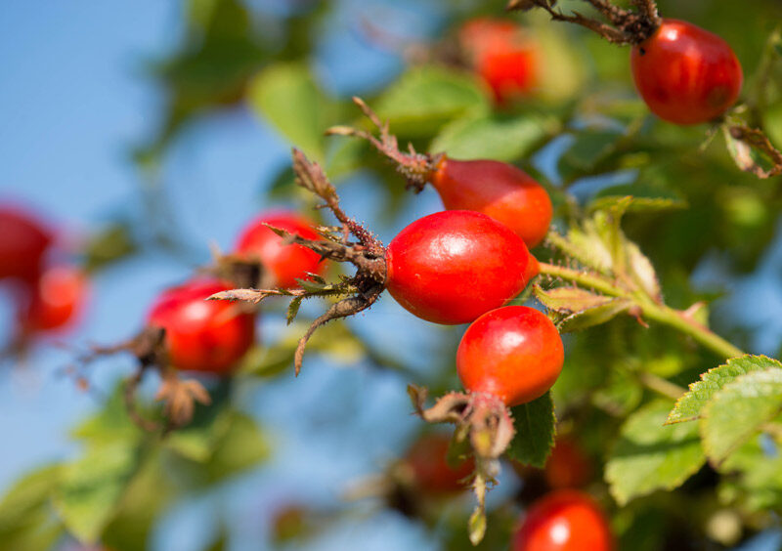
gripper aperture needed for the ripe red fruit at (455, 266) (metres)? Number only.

0.014

